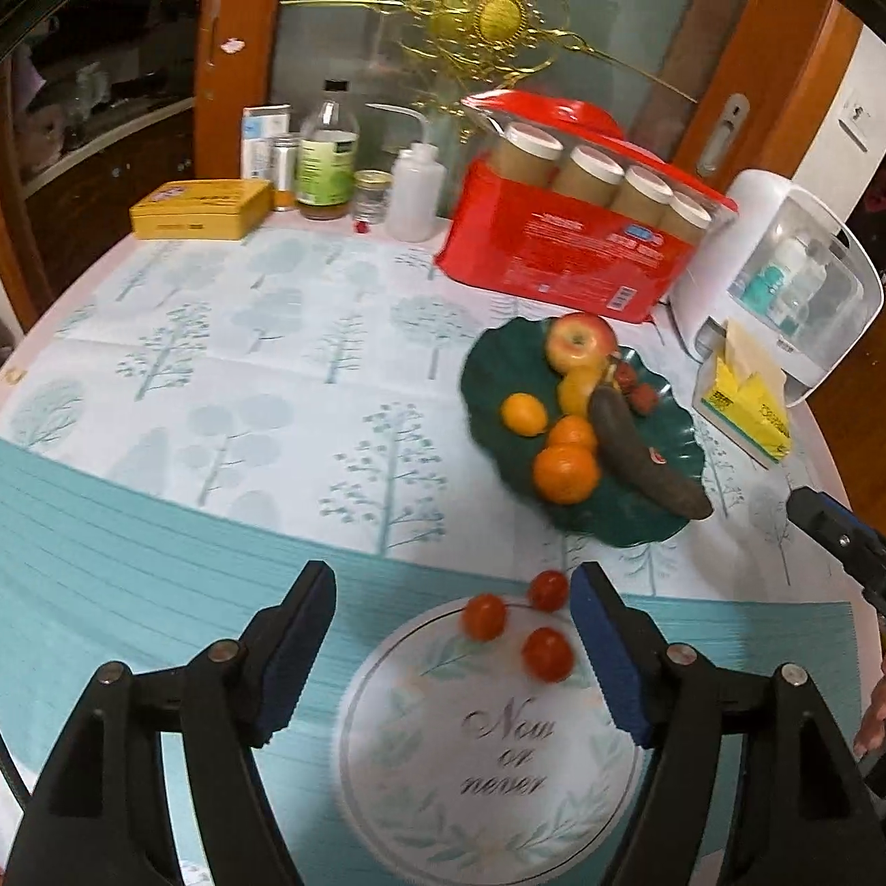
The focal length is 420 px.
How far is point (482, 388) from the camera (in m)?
0.338
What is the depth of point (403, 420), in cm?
32.2
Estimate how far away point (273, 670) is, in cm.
7.1
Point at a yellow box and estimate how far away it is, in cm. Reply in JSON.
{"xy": [205, 207], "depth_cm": 37.7}
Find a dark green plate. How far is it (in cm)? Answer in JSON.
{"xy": [504, 364], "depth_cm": 36.9}
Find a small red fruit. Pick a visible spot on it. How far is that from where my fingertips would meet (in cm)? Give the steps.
Where the fingertips would meet: at (446, 571), depth ≈ 13.1 cm
Small red fruit: at (550, 589), depth ≈ 24.9 cm
Ahead = object depth − fingertip depth = 24.9 − 13.1 = 11.8 cm
Right of the fingertips ≈ 6.5 cm
Down from the fingertips ≈ 4.5 cm
Straight-line distance = √(ahead² + right² + down²) = √(11.8² + 6.5² + 4.5²) = 14.2 cm
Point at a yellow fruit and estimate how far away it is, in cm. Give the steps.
Location: (523, 414)
Edge pixels: (502, 403), (546, 425)
Size in pixels = √((546 − 502)² + (425 − 403)²) = 49 px
Physical size ≈ 3.9 cm
Depth = focal length × physical size ÷ size in pixels = 420 × 3.9 ÷ 49 = 33.4 cm
